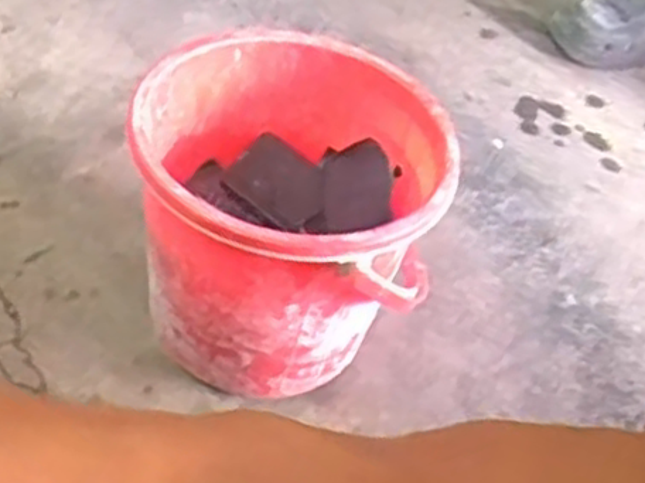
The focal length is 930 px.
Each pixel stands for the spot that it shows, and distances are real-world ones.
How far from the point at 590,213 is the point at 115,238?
21.10 inches

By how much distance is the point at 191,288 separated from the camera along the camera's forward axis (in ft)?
2.33

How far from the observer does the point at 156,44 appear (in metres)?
1.17

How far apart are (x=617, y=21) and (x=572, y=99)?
5.94 inches

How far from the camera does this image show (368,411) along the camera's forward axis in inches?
31.63

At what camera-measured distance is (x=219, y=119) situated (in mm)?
827

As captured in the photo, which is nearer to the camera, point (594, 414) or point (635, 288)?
point (594, 414)

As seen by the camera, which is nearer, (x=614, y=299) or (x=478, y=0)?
(x=614, y=299)

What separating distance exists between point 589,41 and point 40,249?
2.613 feet

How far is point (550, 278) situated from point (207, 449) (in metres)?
0.81

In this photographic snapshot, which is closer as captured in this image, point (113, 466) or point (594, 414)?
point (113, 466)

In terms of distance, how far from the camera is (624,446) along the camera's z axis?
31.2cm

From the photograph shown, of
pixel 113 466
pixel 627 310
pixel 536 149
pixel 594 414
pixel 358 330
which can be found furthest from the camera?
pixel 536 149

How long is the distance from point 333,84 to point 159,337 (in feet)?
0.87

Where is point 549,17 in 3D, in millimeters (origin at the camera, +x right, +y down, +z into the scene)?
(316, -311, 1362)

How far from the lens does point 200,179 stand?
0.83 metres

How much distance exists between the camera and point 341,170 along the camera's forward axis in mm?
791

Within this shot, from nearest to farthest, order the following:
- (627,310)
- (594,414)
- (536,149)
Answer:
1. (594,414)
2. (627,310)
3. (536,149)

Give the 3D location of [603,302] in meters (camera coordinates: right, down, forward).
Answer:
(0.290, 0.065, 0.990)

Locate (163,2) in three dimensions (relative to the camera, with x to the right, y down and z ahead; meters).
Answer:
(-0.214, -0.317, 1.257)

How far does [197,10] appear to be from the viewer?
125.8 centimetres

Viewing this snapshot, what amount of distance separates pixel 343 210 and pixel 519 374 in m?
0.24

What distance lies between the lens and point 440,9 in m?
1.36
